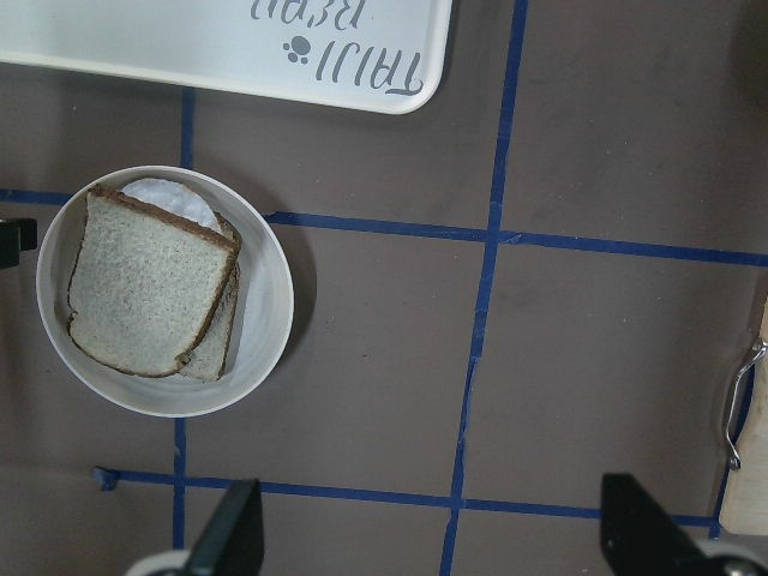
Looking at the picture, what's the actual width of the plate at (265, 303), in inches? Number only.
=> 7.8
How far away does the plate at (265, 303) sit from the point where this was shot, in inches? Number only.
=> 17.6
